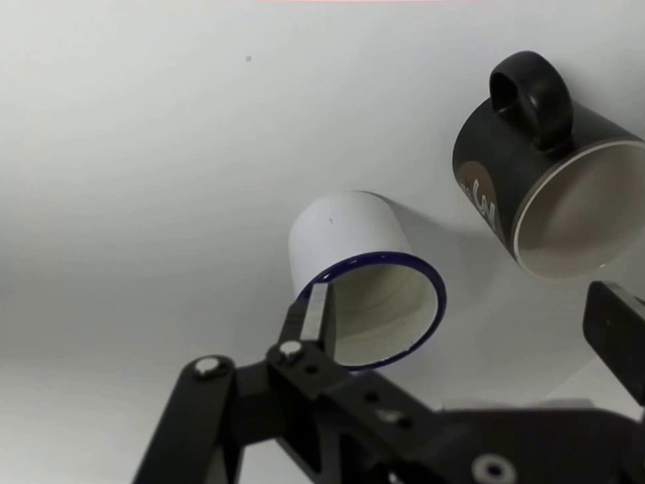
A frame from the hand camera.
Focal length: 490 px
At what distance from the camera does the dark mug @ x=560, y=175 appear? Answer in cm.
Around 23.3 centimetres
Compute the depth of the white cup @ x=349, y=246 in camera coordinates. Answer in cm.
Around 25.4 centimetres
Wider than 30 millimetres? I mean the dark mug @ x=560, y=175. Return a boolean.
True
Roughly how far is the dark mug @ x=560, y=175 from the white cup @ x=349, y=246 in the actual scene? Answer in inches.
Around 4.3 inches
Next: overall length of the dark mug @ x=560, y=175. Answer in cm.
Around 11.6 centimetres
